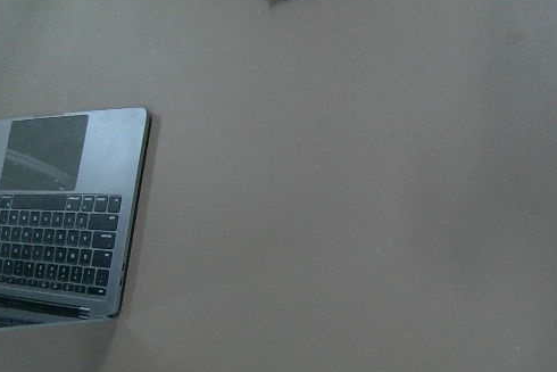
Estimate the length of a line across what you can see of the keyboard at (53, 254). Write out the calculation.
Physical size ≈ 10.6 cm
Opposite edges: (53, 193), (53, 290)
Size in pixels = 290 - 193 = 97 px
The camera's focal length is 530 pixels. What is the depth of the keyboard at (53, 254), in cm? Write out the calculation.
Distance = focal length * physical size / size in pixels = 530 * 10.6 / 97 = 57.9 cm
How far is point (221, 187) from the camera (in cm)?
48.3
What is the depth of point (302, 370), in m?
0.419
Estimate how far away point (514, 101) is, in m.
0.379
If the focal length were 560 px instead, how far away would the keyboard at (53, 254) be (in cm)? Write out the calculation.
Distance = focal length * physical size / size in pixels = 560 * 10.6 / 97 = 61.2 cm
